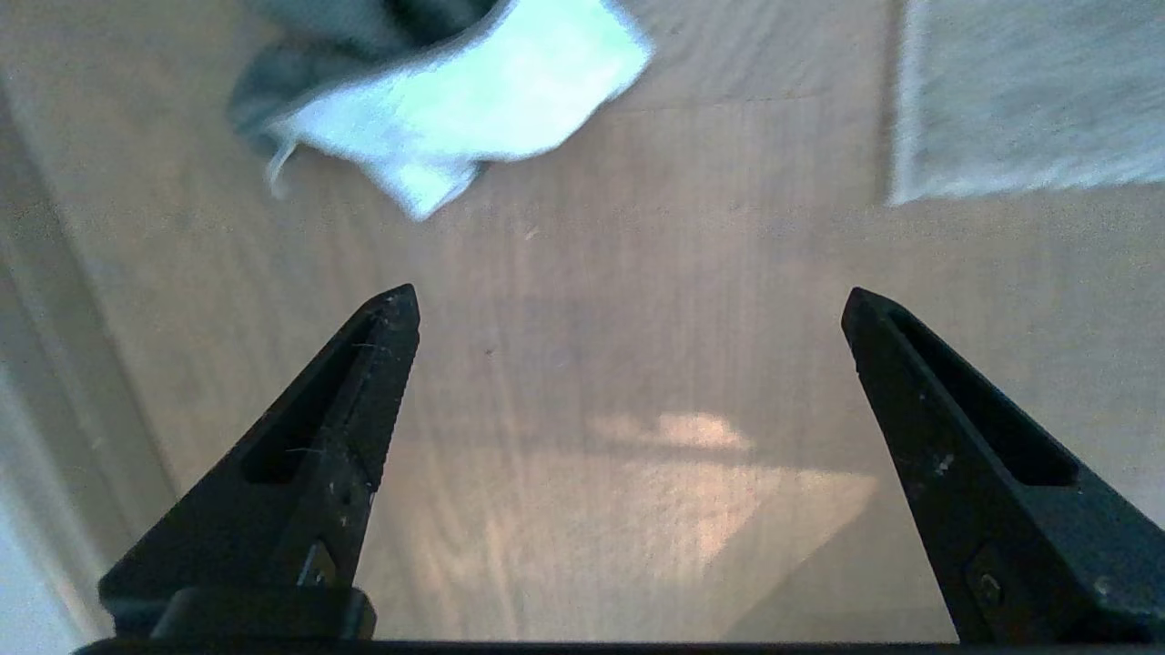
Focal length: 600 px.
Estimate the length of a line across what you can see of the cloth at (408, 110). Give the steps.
Real size: about 16.4 cm
Opposite edges: (228, 110), (594, 110)
Apparent size = 594 - 228 = 366 px
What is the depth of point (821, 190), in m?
0.28
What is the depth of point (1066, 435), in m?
0.35
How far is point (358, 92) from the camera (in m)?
0.21
